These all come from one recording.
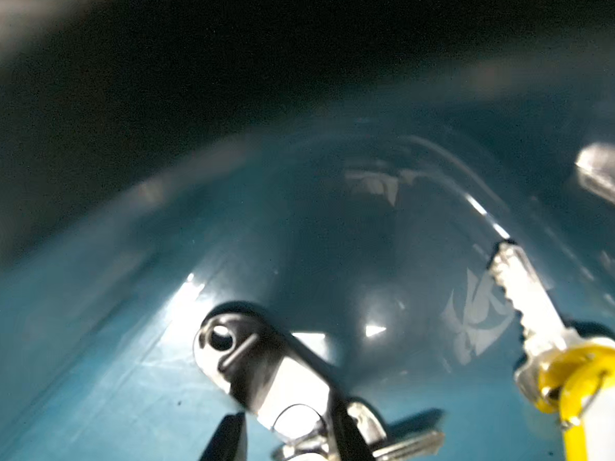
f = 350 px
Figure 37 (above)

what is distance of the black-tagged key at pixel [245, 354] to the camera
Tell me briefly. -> 9.7 cm.
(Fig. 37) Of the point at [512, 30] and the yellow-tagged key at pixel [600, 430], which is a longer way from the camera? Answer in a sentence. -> It's the yellow-tagged key at pixel [600, 430].
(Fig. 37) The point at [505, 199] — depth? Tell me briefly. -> Close to 8.2 cm.
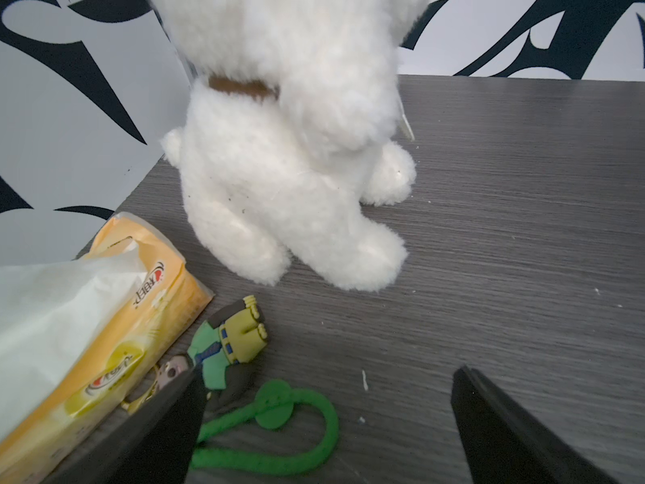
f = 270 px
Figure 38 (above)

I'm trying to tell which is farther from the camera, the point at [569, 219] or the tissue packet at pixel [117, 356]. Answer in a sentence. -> The point at [569, 219] is the more distant one.
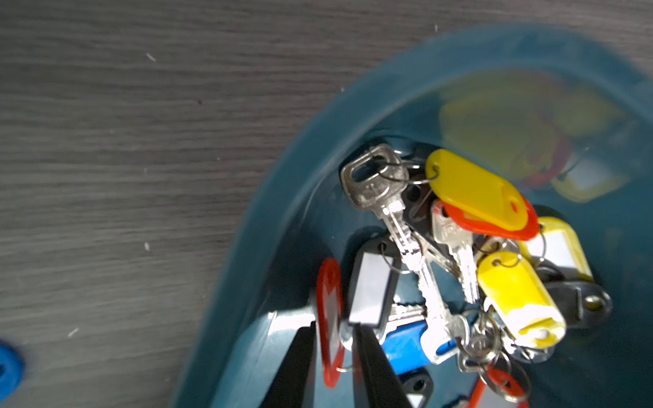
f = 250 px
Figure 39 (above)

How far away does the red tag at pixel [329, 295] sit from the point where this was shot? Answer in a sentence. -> It's roughly 10.0 cm from the lens.
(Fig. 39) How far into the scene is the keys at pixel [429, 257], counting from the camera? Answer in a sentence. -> Its depth is about 10.8 cm.
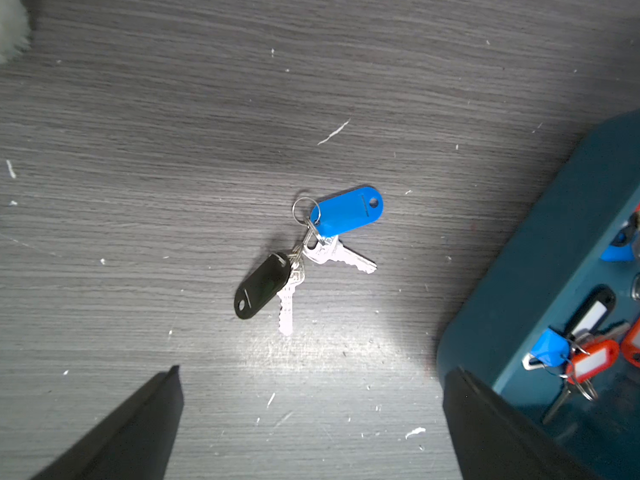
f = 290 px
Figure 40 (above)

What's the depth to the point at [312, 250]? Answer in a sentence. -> That's 18.8 cm.
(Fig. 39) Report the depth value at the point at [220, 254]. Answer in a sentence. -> It's about 10.0 cm away.
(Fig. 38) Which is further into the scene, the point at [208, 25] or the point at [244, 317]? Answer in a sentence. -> The point at [244, 317] lies farther out.
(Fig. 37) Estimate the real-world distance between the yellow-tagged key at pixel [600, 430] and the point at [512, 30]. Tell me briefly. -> About 9.7 cm.
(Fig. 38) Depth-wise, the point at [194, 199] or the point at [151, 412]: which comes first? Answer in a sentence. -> I'd say the point at [151, 412].
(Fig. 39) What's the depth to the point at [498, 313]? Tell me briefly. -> Maybe 11.2 cm.
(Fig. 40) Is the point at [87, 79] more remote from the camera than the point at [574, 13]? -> No.
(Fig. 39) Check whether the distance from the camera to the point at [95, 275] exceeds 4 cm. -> Yes.
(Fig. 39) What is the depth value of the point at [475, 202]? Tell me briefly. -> Looks like 9.1 cm.
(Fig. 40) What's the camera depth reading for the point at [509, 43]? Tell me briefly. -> Approximately 18.6 cm.
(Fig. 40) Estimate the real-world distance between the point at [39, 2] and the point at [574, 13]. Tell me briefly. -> Estimated: 32.1 cm.
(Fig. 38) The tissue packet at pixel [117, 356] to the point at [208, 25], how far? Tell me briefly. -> Roughly 15.6 cm.
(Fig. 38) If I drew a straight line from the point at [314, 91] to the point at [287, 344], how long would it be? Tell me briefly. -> Looks like 13.5 cm.
